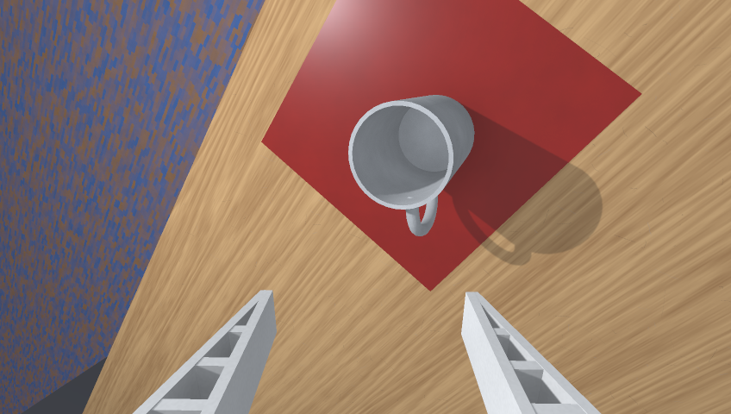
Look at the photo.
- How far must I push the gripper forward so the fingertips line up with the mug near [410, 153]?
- ~26.6 centimeters.
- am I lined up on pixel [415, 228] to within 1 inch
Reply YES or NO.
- NO.
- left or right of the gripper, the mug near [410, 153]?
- Right.
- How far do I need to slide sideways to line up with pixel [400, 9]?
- Right: 2.7 centimeters.
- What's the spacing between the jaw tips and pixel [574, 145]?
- ~27.8 centimeters.
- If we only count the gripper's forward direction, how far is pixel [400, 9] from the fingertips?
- ~27.8 centimeters.
